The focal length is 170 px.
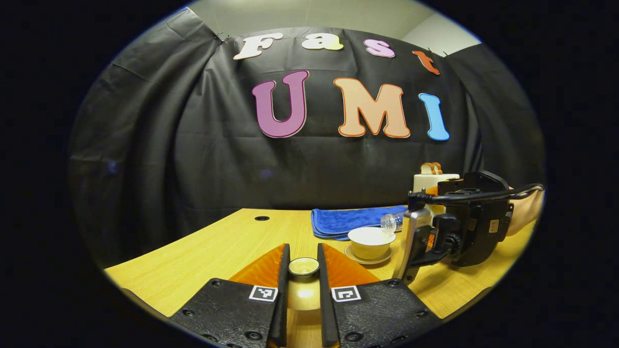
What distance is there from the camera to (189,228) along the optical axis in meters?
0.517

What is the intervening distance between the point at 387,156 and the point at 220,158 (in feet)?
2.369

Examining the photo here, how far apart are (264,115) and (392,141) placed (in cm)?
56.4

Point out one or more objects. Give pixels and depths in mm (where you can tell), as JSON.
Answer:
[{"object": "open cream teacup", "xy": [369, 241], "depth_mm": 243}, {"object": "folded blue cloth", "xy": [354, 220], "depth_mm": 418}, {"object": "wooden table", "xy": [209, 247], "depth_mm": 268}, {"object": "small round teacup lid", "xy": [305, 266]}]

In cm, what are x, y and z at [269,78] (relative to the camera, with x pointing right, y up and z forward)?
(-18.2, 51.1, 61.7)

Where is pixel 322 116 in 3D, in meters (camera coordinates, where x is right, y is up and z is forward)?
(0.053, 0.268, 0.626)

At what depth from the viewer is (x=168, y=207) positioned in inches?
17.91

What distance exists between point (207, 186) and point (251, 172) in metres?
0.212

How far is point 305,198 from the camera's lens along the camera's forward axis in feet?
2.172

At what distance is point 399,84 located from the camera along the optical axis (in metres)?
0.600

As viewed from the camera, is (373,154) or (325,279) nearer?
(325,279)

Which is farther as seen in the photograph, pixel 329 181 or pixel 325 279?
pixel 329 181

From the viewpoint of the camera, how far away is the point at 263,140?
64.1cm

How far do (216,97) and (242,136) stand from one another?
27.9 centimetres

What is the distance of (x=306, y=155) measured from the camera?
2.110 ft

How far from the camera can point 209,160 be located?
0.598 meters

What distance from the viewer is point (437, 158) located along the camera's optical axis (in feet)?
2.034
